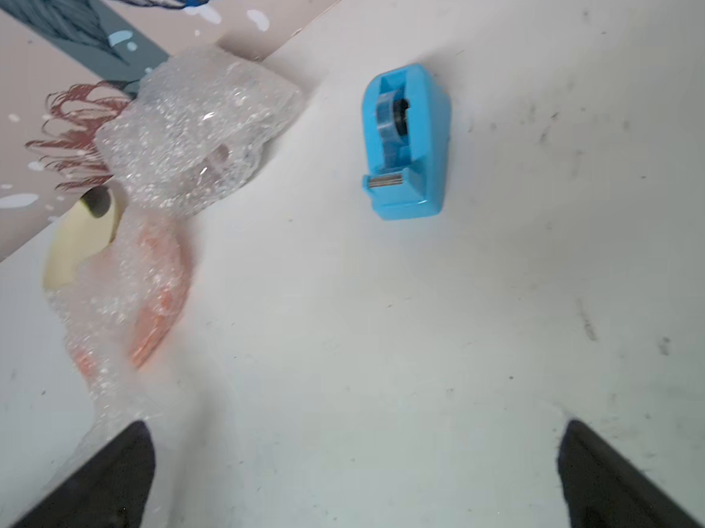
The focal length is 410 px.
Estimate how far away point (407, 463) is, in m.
0.24
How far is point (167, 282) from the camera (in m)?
0.38
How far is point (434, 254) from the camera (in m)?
0.28
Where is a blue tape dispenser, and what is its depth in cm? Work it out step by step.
Pixel: (405, 100)
Edges: (406, 67), (407, 218)
Apparent size = √((407 − 406)² + (218 − 67)²) = 151 px
Real size ≈ 10.4 cm
Distance = focal length × real size / apparent size = 410 × 10.4 / 151 = 28.2 cm
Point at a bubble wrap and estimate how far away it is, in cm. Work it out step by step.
Pixel: (180, 148)
Edges: (133, 202), (252, 62)
Apparent size = √((252 − 133)² + (202 − 62)²) = 184 px
Real size ≈ 17.5 cm
Distance = focal length × real size / apparent size = 410 × 17.5 / 184 = 39.0 cm
